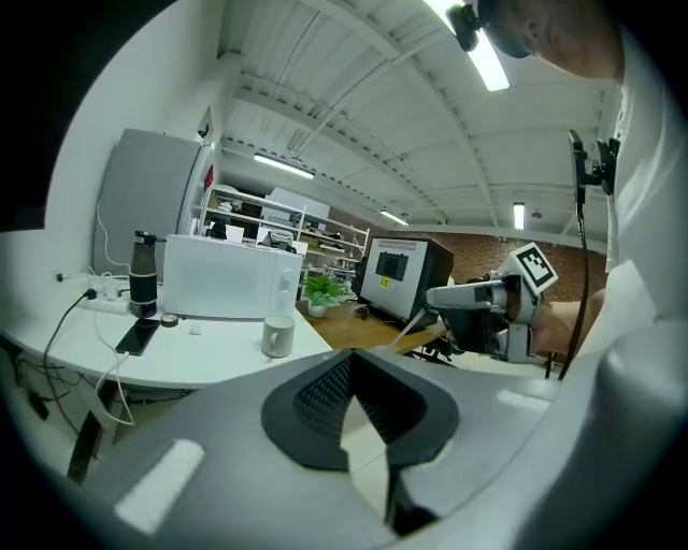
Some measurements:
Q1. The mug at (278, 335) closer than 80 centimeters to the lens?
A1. Yes

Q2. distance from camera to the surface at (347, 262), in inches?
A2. Close to 159.9 inches.

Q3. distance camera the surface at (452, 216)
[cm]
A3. 397.3 centimeters from the camera.

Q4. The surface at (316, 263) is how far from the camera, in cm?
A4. Maybe 394.9 centimeters.

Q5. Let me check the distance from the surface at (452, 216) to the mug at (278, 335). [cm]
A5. roughly 508.1 centimeters

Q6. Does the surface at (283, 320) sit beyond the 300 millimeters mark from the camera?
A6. Yes

